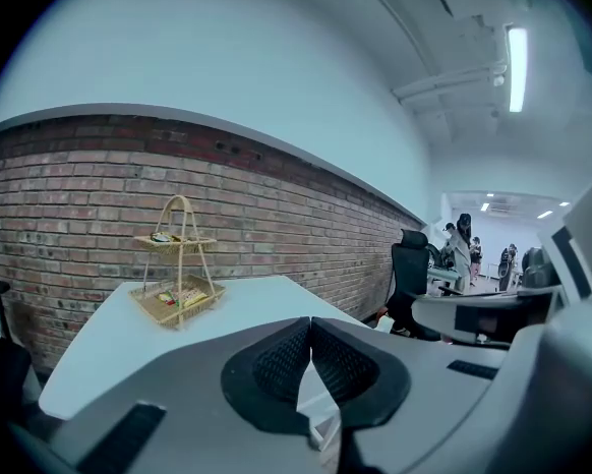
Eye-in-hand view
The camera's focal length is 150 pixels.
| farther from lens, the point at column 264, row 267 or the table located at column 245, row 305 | point at column 264, row 267 |
